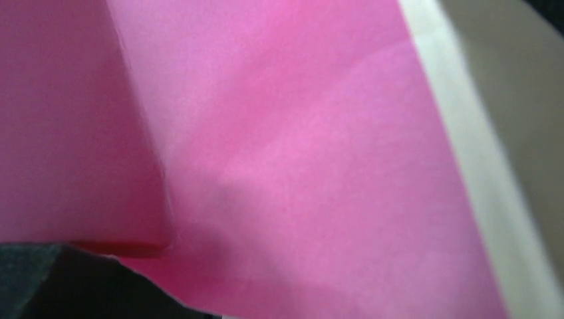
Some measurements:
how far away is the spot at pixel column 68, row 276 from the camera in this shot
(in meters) 0.035 meters
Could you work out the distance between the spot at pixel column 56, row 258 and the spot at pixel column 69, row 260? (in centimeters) 0.2 centimeters
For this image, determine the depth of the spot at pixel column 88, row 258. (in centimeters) 3.8 centimeters
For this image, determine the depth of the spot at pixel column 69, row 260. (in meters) 0.034 meters
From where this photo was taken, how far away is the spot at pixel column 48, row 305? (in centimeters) 3.2 centimeters
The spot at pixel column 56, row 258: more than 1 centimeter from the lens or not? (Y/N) Y
